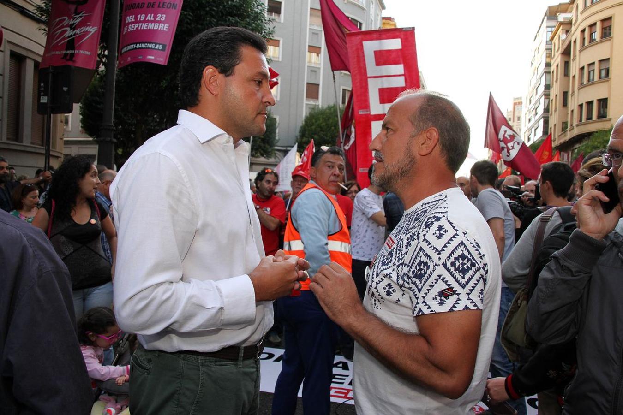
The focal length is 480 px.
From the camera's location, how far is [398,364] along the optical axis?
1589mm

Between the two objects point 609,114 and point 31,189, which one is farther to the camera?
point 609,114

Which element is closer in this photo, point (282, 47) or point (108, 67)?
point (108, 67)

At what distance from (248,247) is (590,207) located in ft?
4.52

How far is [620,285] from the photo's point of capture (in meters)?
1.84

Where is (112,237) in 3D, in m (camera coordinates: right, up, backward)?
(-2.05, -0.31, -4.98)

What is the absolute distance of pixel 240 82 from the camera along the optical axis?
6.64 feet

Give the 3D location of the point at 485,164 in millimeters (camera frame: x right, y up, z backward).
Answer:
(2064, 511, -5723)

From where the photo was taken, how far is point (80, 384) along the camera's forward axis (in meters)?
1.35

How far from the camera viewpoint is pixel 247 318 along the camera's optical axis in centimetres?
172

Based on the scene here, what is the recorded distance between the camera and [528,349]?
2648 mm

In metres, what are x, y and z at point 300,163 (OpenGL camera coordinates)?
(-0.18, 0.73, -8.03)

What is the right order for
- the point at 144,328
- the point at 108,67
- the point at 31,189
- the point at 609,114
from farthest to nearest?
1. the point at 609,114
2. the point at 108,67
3. the point at 31,189
4. the point at 144,328

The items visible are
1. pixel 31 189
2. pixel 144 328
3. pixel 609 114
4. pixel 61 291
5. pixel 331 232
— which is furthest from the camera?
pixel 609 114

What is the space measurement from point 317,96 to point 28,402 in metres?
39.6

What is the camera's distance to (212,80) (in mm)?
2018

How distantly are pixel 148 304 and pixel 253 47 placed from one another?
1.17 m

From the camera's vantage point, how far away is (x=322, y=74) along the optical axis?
39500mm

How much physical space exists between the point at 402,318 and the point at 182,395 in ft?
2.80

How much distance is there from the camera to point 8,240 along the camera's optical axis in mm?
1227

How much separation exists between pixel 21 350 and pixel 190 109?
1.18m

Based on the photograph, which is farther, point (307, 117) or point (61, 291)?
point (307, 117)

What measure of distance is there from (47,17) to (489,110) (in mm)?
12847
